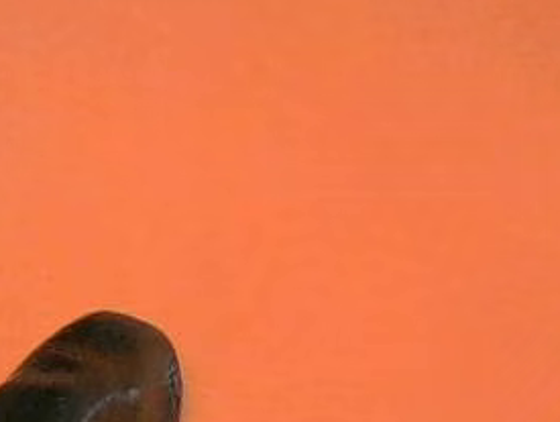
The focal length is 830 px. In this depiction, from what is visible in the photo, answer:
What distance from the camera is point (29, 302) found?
0.115 m

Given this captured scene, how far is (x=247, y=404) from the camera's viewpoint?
104 millimetres

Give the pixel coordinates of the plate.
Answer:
(385, 117)

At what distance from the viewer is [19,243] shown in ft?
0.401

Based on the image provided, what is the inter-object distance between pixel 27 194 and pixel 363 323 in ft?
0.178

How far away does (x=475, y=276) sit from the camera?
11.7 cm

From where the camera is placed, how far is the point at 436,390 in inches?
4.09

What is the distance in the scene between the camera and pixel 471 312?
4.42 inches

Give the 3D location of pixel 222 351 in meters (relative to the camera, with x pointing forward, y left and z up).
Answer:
(0.110, 0.007, -0.019)

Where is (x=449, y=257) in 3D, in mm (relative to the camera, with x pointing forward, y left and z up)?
(119, -25, -7)

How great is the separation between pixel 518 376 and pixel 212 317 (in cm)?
4.2

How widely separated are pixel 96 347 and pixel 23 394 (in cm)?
1.3

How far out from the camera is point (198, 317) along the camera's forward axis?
11.4 cm

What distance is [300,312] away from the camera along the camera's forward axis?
114 mm
